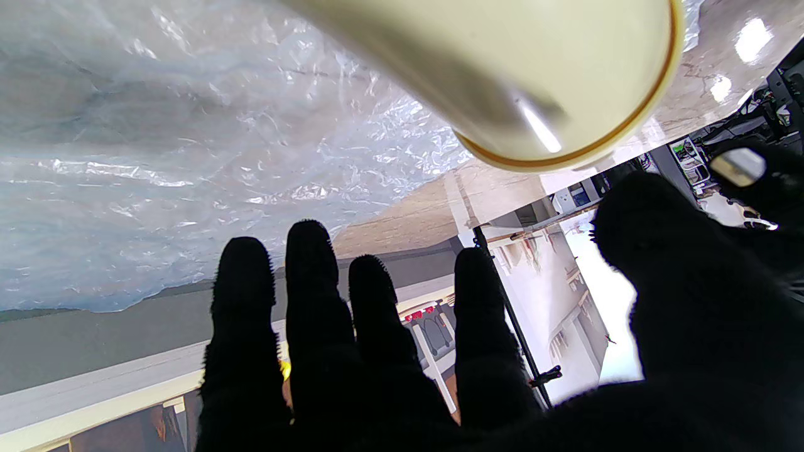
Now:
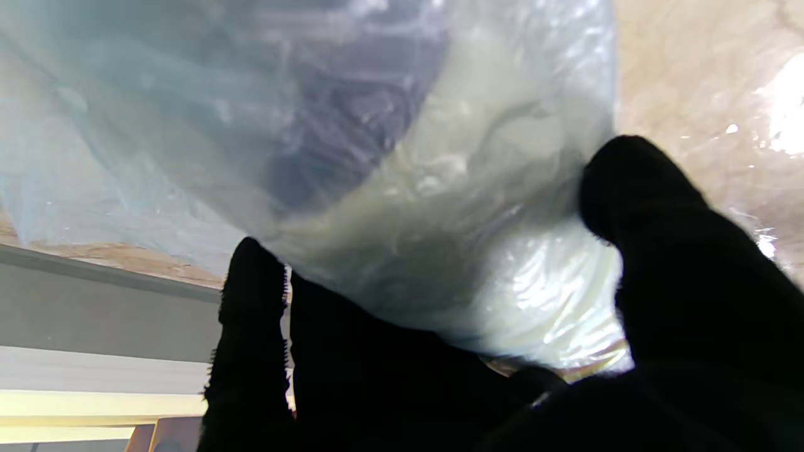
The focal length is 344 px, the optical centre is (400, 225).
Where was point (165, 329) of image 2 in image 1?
[36, 353]
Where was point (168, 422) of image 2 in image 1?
[83, 435]
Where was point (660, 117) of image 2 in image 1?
out of view
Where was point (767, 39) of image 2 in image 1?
out of view
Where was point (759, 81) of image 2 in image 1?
out of view
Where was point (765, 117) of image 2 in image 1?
out of view
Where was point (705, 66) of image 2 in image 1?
out of view
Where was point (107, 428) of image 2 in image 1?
out of view
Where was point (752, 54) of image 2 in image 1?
out of view
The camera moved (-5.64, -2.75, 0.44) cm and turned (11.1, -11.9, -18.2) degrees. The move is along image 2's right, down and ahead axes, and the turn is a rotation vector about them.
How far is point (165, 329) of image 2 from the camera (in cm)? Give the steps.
In image 1: (36, 353)
Lens distortion: too large to triangulate
Depth: about 36.5 cm
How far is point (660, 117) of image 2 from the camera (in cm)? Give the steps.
In image 1: out of view, so can't triangulate
Depth: about 12.8 cm
